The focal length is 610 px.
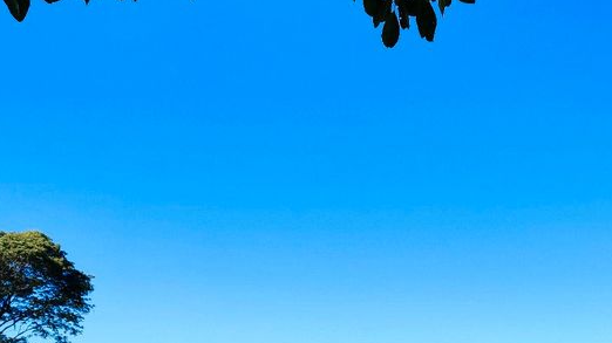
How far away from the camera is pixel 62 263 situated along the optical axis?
3840 cm

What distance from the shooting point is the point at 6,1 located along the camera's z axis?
8.85 ft

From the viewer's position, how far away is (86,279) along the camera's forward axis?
4027 cm

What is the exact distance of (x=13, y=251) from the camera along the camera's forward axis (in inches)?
1426

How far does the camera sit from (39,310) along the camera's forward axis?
1529 inches

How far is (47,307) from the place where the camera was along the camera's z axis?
38968mm

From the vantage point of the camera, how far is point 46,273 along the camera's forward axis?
38196 millimetres

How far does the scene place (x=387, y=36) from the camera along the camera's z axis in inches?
102

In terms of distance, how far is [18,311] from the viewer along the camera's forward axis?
38.6 metres
